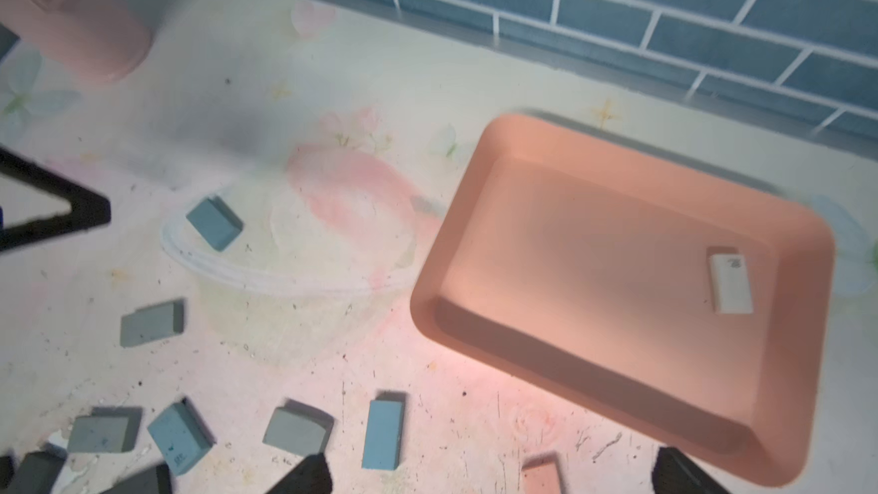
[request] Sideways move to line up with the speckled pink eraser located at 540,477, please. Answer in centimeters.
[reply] right: 4.0 centimeters
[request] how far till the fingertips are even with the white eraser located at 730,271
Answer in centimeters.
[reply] around 18.7 centimeters
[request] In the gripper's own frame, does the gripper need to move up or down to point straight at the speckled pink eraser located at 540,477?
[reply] down
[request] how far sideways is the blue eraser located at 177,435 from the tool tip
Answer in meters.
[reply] left: 0.234 meters
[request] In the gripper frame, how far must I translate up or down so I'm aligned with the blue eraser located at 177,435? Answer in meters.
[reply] down: 0.131 meters
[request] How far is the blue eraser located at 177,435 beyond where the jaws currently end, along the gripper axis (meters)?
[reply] around 0.113 meters
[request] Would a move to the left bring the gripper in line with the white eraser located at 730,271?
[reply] no
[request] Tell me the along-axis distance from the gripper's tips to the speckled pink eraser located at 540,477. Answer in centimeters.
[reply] around 9.2 centimeters
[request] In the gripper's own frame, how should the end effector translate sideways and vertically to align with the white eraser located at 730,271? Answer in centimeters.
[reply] right: 20.2 centimeters; down: 3.5 centimeters
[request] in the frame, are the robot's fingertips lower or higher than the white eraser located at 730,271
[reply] lower
